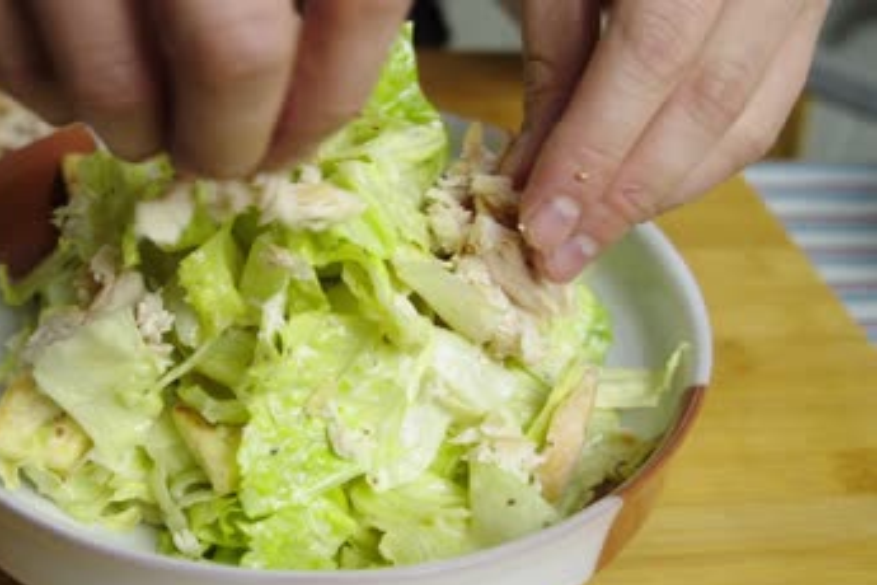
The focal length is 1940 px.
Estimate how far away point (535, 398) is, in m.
0.46
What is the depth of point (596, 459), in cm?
44.6
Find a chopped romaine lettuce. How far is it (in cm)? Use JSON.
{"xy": [313, 359], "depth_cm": 44.1}
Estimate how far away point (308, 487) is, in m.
0.43
